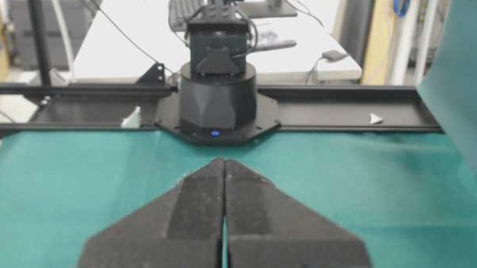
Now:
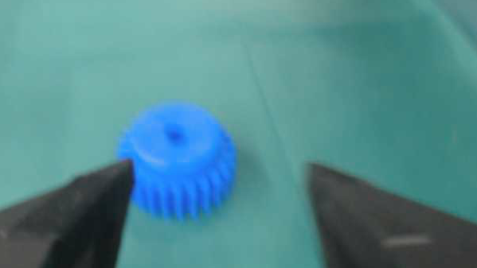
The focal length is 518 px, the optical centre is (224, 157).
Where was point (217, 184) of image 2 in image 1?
out of view
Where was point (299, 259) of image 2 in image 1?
out of view
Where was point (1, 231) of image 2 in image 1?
on the gripper
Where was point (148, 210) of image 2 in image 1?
out of view
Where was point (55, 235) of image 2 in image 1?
on the gripper
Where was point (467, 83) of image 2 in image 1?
out of view
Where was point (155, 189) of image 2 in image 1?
out of view
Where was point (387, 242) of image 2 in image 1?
on the gripper
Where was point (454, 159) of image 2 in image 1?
out of view
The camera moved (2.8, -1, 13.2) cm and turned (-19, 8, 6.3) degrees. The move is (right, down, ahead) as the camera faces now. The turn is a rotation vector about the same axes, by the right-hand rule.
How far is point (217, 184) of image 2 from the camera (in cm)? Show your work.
In image 1: out of view, so can't triangulate
Depth: about 33.5 cm
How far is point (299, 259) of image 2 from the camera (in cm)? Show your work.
In image 1: out of view, so can't triangulate
Depth: about 32.5 cm
